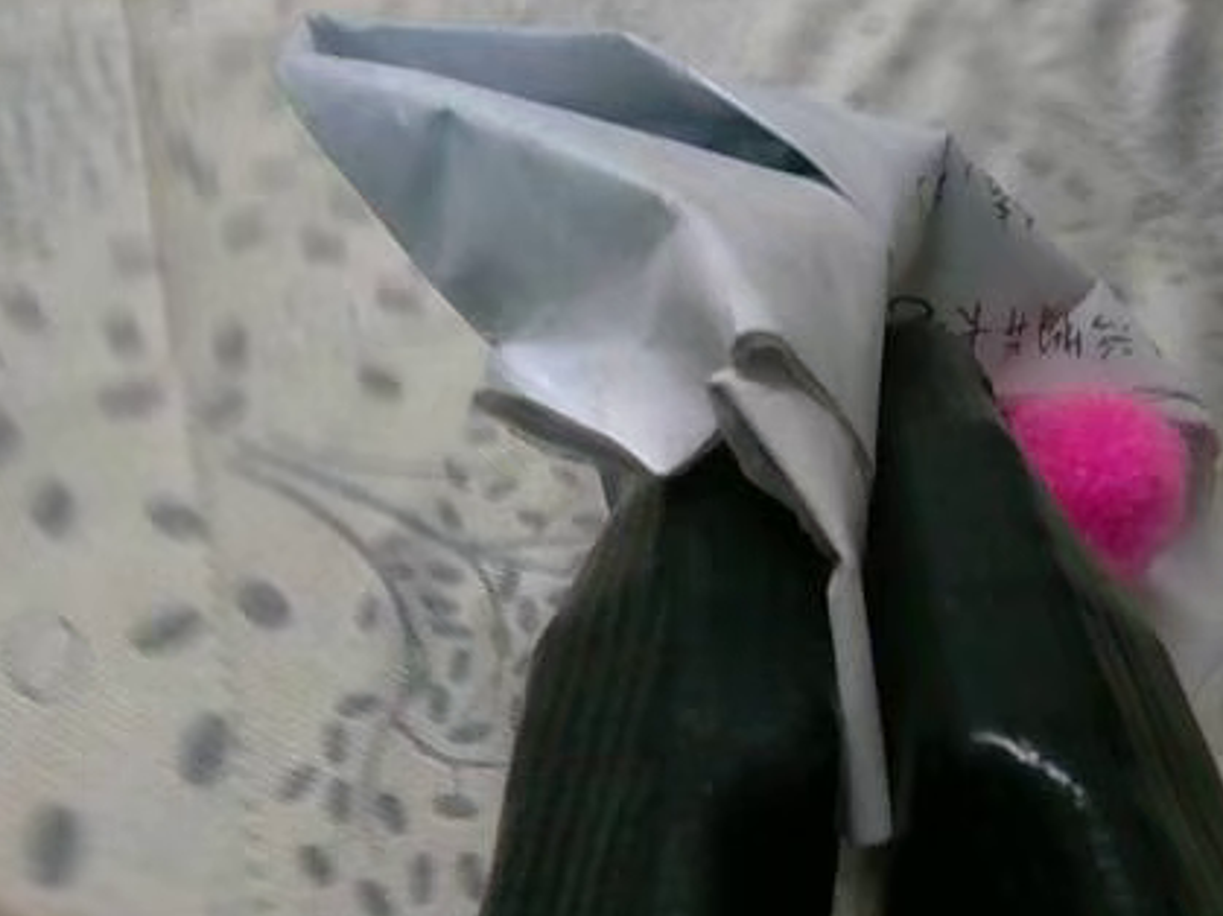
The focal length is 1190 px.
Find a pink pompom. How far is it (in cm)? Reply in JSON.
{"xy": [1104, 450], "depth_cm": 11.1}
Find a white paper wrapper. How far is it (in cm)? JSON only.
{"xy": [684, 261], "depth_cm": 7.2}
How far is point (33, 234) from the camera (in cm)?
20.1
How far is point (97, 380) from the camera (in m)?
0.180
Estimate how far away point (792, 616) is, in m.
0.061
